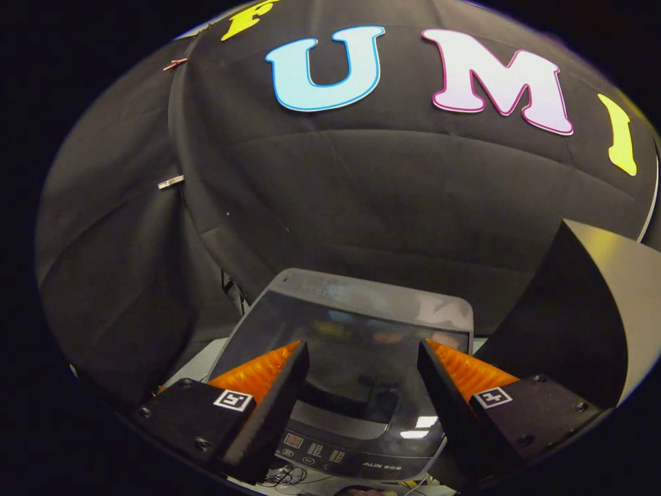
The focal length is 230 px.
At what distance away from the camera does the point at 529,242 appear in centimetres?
43.7

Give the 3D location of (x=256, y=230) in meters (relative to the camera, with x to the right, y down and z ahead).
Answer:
(-0.280, -0.076, 0.818)

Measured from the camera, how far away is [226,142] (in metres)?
0.61

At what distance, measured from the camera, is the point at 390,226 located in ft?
1.97

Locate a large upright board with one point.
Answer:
[634, 296]

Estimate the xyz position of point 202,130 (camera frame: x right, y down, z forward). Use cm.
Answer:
(-48.2, -48.2, 60.8)

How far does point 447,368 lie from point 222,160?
0.84 metres

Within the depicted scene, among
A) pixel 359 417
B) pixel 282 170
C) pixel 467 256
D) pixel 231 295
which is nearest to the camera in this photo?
pixel 359 417

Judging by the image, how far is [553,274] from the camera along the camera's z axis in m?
0.14

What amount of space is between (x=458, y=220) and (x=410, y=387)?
1.522ft

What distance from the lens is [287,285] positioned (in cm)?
40.4

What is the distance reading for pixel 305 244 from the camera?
2.509 feet

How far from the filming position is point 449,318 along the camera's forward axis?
289mm

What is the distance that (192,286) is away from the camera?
3.126ft

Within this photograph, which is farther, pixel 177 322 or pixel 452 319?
pixel 177 322

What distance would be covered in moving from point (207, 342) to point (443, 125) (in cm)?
165.6

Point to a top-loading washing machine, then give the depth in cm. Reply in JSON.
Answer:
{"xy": [359, 358], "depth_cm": 28.0}

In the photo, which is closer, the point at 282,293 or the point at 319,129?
the point at 282,293

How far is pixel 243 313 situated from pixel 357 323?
3.806ft

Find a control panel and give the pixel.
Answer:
[338, 456]
